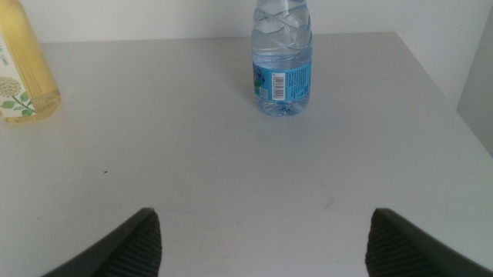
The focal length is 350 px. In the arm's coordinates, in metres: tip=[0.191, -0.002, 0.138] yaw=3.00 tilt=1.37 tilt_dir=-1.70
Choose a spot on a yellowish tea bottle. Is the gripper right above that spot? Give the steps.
Yellowish tea bottle: pixel (29, 95)
Where the gripper would land: below the picture
Gap right in the picture: about -0.265 m
Gap up in the picture: about 0.291 m
Picture right, in the arm's axes = (cos(yaw), sin(yaw)) = (cos(3.00), sin(3.00)) = (-0.990, 0.141)
Picture up, in the arm's axes = (-sin(yaw), cos(yaw)) = (-0.141, -0.990)
Move = gap right * picture right + gap up * picture up = -0.265 * (-0.990, 0.141) + 0.291 * (-0.141, -0.990) = (0.221, -0.325) m
Target = tip + move = (0.191, -0.002) + (0.221, -0.325) = (0.412, -0.327) m
Length of the move = sqrt(0.221^2 + (-0.325)^2) = 0.393 m
Lined up (within 0.02 m)? 0.393 >= 0.02, so no
